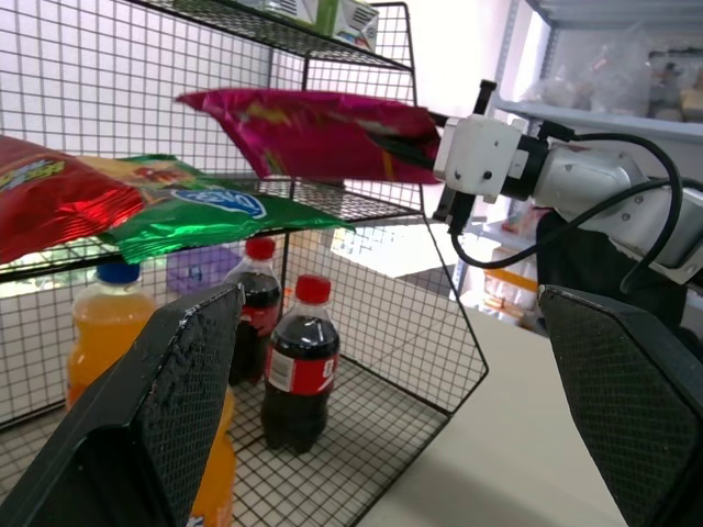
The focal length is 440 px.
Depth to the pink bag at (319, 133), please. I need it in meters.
0.326 m
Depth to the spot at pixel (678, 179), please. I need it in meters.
0.273 m
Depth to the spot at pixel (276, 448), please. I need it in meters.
0.361 m
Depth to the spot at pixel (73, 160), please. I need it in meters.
0.181 m
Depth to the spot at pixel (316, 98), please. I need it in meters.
0.313 m
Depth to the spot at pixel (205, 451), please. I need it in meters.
0.078 m
